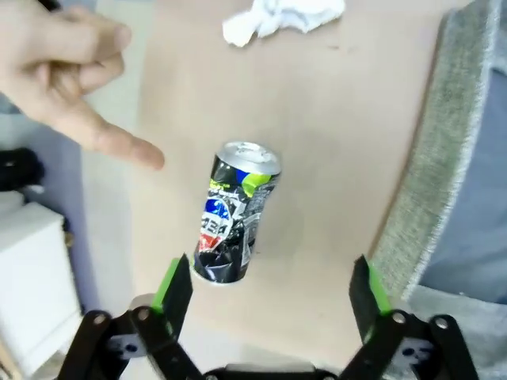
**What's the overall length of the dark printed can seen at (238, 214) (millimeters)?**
120 mm

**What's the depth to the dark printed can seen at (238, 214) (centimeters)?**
21.5 cm

